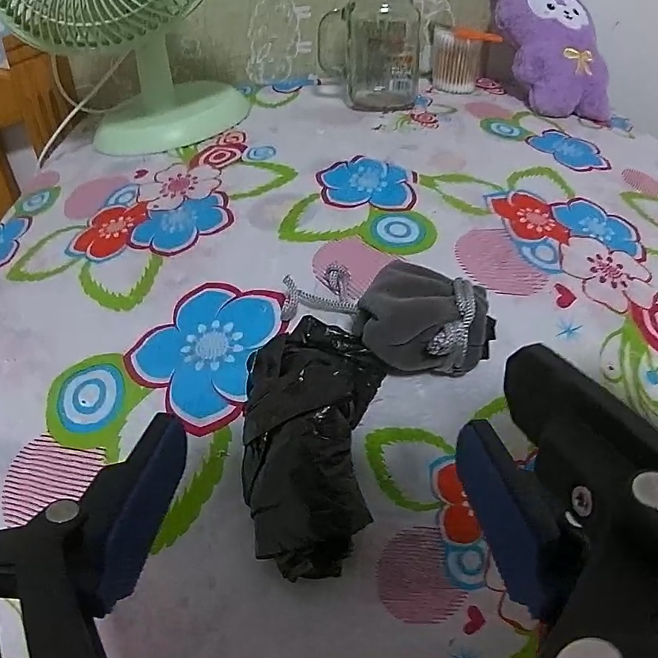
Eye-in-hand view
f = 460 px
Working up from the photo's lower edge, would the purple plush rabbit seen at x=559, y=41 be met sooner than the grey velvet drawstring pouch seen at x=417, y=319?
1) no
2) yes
1
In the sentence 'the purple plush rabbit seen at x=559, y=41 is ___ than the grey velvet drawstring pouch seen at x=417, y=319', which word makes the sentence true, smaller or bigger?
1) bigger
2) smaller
1
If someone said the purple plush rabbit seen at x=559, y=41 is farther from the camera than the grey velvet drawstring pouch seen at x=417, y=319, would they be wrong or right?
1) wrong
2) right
2
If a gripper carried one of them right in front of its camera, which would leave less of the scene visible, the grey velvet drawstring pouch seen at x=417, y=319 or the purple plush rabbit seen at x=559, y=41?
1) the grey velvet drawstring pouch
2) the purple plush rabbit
2
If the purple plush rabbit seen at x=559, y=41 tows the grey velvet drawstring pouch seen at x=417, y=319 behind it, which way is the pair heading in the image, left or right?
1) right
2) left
1
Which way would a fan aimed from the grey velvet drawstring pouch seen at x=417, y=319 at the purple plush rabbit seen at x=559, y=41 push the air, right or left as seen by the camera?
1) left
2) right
2
